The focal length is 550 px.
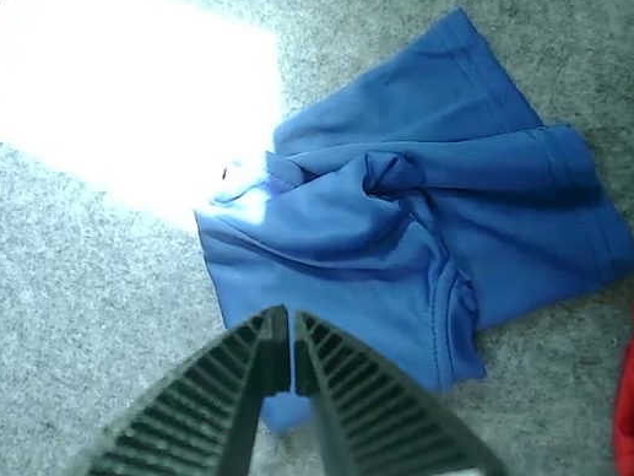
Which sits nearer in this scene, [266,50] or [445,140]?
[445,140]

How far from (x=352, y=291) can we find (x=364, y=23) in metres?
0.156

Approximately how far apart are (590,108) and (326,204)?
149mm

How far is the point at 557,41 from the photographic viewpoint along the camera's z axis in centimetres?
30.0

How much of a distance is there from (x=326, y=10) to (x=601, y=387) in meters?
0.255

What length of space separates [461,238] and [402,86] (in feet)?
0.297

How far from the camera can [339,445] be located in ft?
0.290

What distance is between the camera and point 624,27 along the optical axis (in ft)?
0.959

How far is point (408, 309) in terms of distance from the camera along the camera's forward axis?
281mm

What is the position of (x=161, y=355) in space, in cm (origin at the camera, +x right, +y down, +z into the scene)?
(-9.2, 6.9, 32.7)

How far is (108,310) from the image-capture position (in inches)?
13.25

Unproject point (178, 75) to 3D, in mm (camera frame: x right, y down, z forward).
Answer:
(-86, -101, 342)

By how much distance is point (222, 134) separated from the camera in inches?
13.10

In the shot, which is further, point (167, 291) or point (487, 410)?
point (167, 291)

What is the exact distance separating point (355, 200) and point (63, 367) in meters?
0.210

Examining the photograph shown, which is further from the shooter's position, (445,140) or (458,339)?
(445,140)

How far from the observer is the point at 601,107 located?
29.1cm

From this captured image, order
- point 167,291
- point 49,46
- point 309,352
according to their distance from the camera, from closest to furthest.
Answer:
point 309,352 → point 167,291 → point 49,46

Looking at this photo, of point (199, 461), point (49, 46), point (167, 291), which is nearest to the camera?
point (199, 461)

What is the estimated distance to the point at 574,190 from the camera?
10.66 inches

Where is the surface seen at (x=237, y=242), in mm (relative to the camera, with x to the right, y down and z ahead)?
(-42, 2, 293)

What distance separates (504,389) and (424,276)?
73mm

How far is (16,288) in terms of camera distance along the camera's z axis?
0.350m
